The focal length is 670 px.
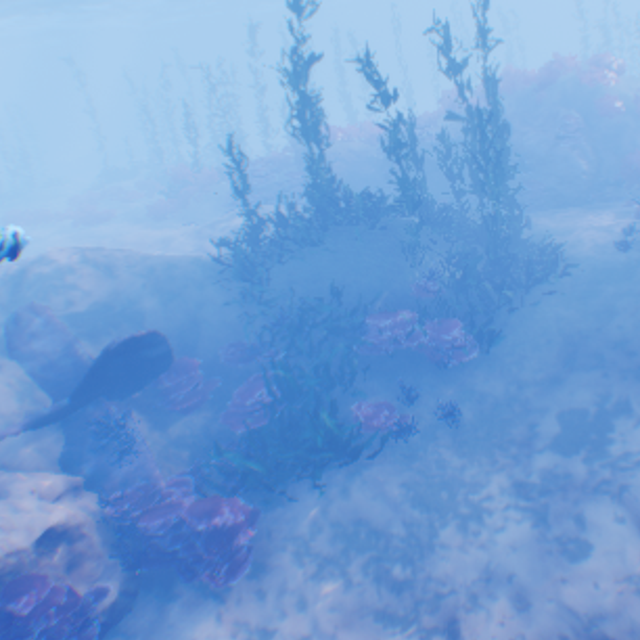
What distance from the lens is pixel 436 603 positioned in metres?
10.6

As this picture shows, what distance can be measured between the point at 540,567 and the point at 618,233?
10811 mm

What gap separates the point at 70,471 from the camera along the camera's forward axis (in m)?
13.0

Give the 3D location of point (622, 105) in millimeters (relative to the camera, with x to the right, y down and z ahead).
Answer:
(11266, -7951, 22669)

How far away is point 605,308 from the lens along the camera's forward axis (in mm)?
13856

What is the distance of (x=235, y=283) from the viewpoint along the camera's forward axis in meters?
16.6

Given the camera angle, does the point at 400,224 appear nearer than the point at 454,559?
No

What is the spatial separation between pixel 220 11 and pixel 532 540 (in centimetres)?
7665

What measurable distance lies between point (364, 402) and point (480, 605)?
4.89m

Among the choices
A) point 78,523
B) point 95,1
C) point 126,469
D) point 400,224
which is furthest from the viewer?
point 95,1

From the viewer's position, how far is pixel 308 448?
41.6ft

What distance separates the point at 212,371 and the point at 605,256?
9.96 metres

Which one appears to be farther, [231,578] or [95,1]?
[95,1]

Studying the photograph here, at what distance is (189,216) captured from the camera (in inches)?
1248

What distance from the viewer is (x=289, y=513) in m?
12.6

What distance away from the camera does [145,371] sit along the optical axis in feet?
47.3

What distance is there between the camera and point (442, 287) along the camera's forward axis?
1627 centimetres

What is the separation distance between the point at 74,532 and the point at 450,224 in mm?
11664

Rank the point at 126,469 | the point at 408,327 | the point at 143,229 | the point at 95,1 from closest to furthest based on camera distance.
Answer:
the point at 126,469 < the point at 408,327 < the point at 143,229 < the point at 95,1

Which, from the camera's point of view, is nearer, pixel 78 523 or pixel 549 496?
pixel 549 496

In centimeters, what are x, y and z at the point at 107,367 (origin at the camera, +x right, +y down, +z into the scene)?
(-379, 73, 1348)

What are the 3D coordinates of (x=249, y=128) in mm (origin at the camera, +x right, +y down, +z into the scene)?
(-7034, -20052, 68947)

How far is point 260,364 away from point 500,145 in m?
8.31
